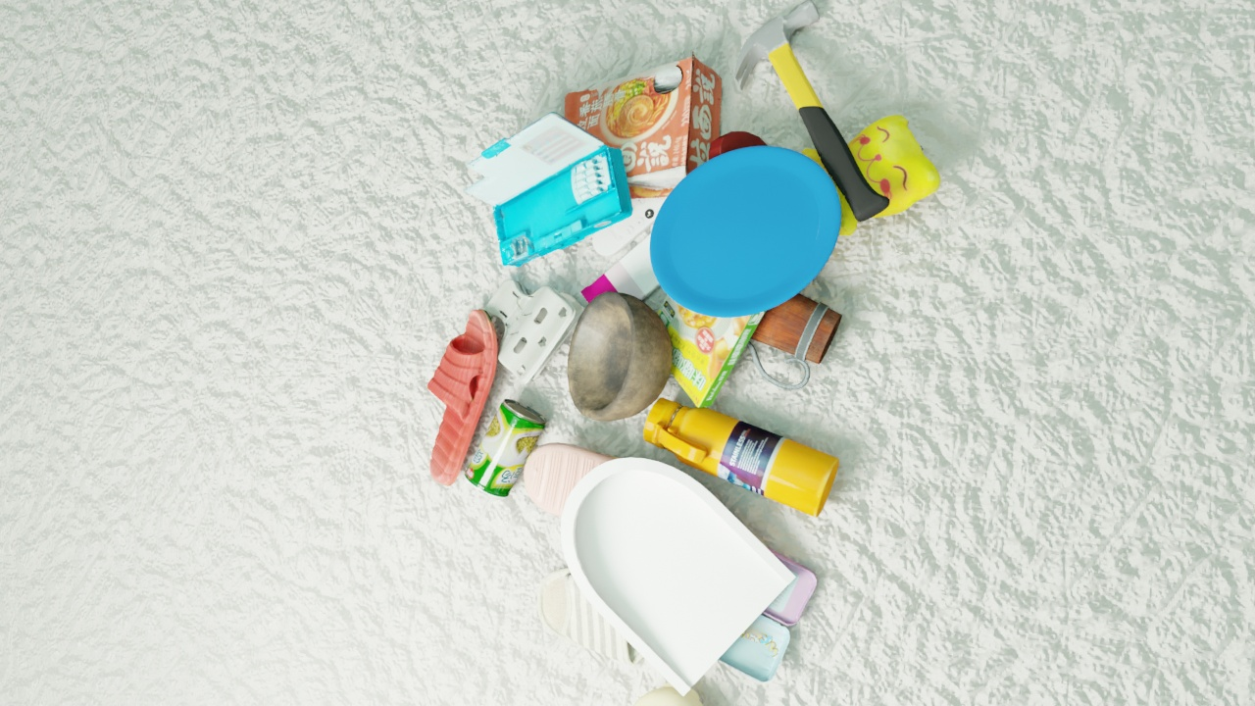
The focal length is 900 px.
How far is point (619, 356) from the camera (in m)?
1.094
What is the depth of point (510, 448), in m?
1.176
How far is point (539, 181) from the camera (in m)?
1.125
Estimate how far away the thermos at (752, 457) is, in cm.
109.0
